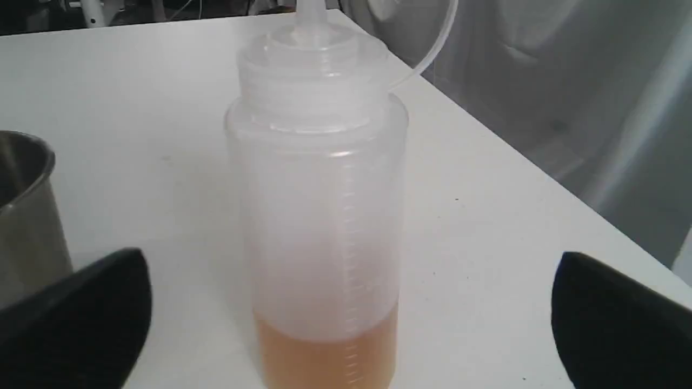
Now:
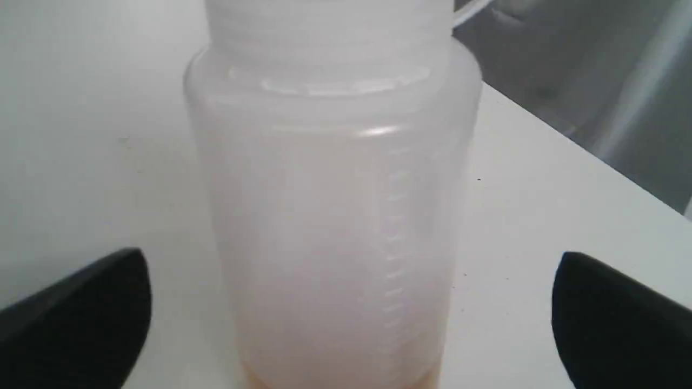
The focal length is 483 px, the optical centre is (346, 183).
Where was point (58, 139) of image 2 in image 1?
[116, 162]
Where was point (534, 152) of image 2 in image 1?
[515, 181]
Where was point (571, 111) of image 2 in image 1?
[577, 144]
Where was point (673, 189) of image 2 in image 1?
[672, 220]
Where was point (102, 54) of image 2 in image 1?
[150, 90]
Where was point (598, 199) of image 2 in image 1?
[563, 222]
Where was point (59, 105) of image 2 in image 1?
[116, 134]
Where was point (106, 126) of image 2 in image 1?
[154, 152]
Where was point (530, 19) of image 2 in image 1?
[539, 57]
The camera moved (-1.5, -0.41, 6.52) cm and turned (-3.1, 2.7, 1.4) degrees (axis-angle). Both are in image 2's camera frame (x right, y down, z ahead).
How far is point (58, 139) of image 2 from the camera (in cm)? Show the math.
Same point in image 1: (116, 162)
Lens distortion: small
Without the rotation = (116, 162) rotated by (3.1, -2.7, -1.4) degrees = (86, 141)
Parallax in x = 86 − 58 = 28 px
Pixels from centre = 86 − 346 = -260 px
Depth = (focal length × move right − pixels from centre × move ahead) / parallax = (483 × (-1.5) − (-260) × 6.52) / 28 = (-724.5 − (-1695.2)) / 28 = 970.7 / 28 = 34.7 cm
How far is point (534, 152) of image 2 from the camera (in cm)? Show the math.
Same point in image 1: (515, 181)
Lens distortion: small
Without the rotation = (515, 181) rotated by (3.1, -2.7, -1.4) degrees = (490, 151)
Parallax in x = 490 − 534 = -44 px
Pixels from centre = 490 − 346 = 144 px
Depth = (focal length × move right − pixels from centre × move ahead) / parallax = (483 × (-1.5) − 144 × 6.52) / (-44) = (-724.5 − 938.88) / (-44) = -1663.38 / (-44) = 37.8 cm
